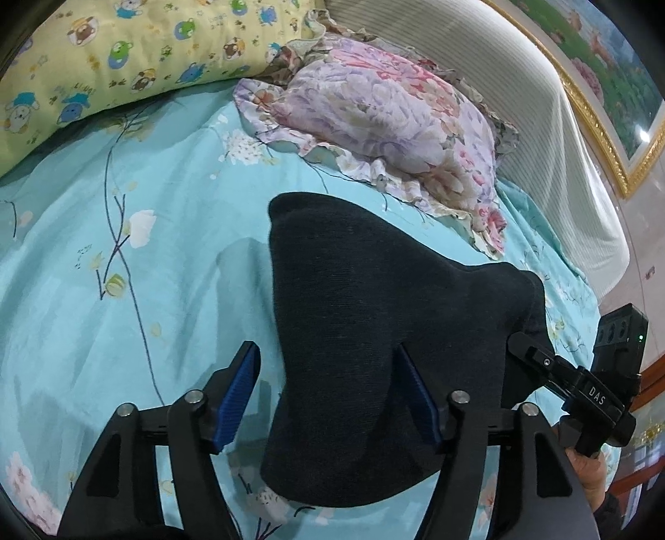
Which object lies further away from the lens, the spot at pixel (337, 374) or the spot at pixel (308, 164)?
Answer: The spot at pixel (308, 164).
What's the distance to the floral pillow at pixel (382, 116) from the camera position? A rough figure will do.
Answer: Estimated at 268 mm.
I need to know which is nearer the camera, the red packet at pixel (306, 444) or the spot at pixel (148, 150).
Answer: I don't see any red packet in this image.
